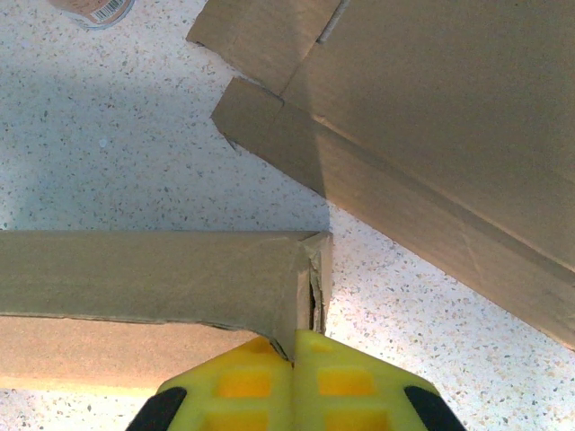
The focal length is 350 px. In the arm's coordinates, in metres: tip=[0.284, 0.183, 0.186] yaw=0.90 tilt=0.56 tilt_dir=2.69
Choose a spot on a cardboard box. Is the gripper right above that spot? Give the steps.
Cardboard box: pixel (426, 118)
Spot straight below the gripper: (324, 286)
Gap right in the picture ≈ 0.078 m
Gap up in the picture ≈ 0.122 m
Picture right, in the arm's axes = (cos(yaw), sin(yaw)) = (cos(0.90), sin(0.90)) = (0.622, 0.783)
Picture up, in the arm's axes = (-sin(yaw), cos(yaw)) = (-0.783, 0.622)
Move = gap right * picture right + gap up * picture up = 0.078 * (0.622, 0.783) + 0.122 * (-0.783, 0.622) = (-0.047, 0.137) m
Goal = tip + move = (0.284, 0.183) + (-0.047, 0.137) = (0.237, 0.320) m
Distance to move = sqrt((-0.047)^2 + 0.137^2) = 0.145 m
Lined up (within 0.02 m)? 0.145 >= 0.02, so no
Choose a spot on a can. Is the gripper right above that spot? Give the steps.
Can: pixel (86, 18)
Spot straight below the gripper: (324, 286)
Gap right in the picture ≈ -0.190 m
Gap up in the picture ≈ 0.220 m
Picture right, in the arm's axes = (cos(yaw), sin(yaw)) = (cos(0.90), sin(0.90)) = (0.622, 0.783)
Picture up, in the arm's axes = (-sin(yaw), cos(yaw)) = (-0.783, 0.622)
Move = gap right * picture right + gap up * picture up = -0.190 * (0.622, 0.783) + 0.220 * (-0.783, 0.622) = (-0.290, -0.012) m
Goal = tip + move = (0.284, 0.183) + (-0.290, -0.012) = (-0.006, 0.171) m
Distance to move = sqrt((-0.290)^2 + (-0.012)^2) = 0.290 m
Lined up (within 0.02 m)? 0.290 >= 0.02, so no
